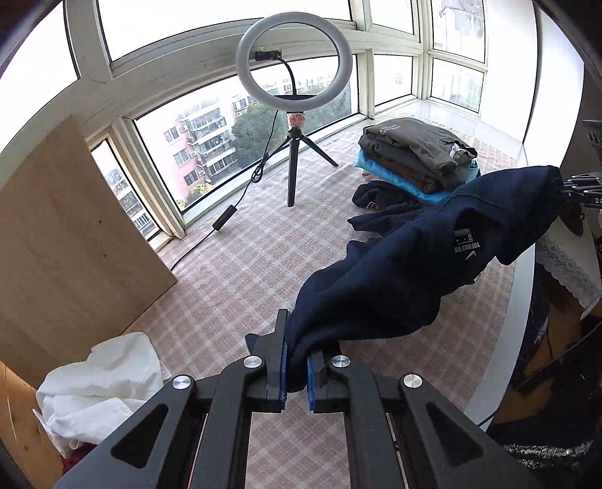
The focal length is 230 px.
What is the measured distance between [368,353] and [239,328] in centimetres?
17.8

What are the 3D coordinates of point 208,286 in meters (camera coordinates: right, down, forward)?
(-0.141, 0.050, 0.338)

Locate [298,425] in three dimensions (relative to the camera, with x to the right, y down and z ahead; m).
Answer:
(-0.001, 0.218, 0.234)

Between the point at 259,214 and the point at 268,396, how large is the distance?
1.147 feet

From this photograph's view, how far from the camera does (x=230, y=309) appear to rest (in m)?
0.32

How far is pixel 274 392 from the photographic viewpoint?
0.236 ft

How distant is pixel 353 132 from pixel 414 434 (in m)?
0.57

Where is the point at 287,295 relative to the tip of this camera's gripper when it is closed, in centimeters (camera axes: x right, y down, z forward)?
(-1.6, 2.3, 19.1)

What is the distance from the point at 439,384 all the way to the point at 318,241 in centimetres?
28.0

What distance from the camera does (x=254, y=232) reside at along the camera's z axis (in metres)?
0.38

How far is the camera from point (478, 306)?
274mm

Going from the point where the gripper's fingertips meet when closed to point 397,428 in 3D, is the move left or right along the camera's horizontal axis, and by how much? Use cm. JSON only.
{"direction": "right", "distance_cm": 3.5}

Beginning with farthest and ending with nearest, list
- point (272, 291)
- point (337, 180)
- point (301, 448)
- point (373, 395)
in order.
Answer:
point (337, 180), point (272, 291), point (301, 448), point (373, 395)

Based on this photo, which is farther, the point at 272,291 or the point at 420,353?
the point at 272,291

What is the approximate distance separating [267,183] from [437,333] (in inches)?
15.24

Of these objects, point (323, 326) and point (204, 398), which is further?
point (323, 326)

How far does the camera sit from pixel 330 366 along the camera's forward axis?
0.08 meters

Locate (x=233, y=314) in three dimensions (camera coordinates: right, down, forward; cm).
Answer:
(-9.4, 8.7, 31.4)

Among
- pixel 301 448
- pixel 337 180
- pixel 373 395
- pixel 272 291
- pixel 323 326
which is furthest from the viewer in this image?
pixel 337 180

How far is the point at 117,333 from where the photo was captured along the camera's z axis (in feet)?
0.99

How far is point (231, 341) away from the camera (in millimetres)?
296

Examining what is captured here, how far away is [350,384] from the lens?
70 mm

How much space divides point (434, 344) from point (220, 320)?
0.993 ft

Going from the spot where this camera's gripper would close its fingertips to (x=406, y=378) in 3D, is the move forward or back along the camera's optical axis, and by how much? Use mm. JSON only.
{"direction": "back", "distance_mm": 62}

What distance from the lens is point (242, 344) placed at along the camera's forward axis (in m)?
0.29

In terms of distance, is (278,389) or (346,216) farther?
(346,216)

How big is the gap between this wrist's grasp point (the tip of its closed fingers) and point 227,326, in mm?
215
